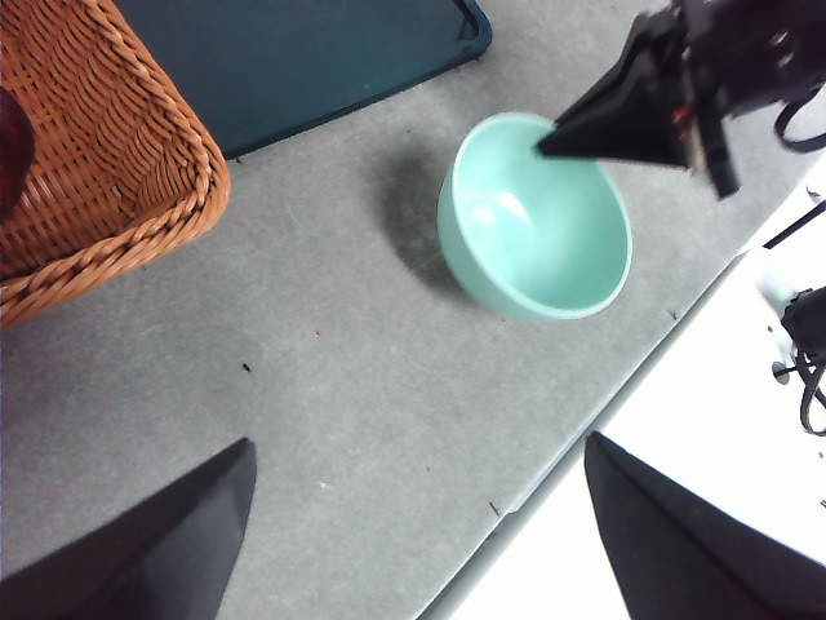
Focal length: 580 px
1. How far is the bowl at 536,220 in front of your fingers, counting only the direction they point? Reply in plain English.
28.0 cm.
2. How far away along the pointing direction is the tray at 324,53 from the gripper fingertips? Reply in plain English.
Roughly 31.9 cm.
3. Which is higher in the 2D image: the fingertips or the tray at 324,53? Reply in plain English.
The tray at 324,53 is higher in the 2D image.
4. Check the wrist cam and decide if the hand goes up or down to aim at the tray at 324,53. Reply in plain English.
Up, in the camera frame.
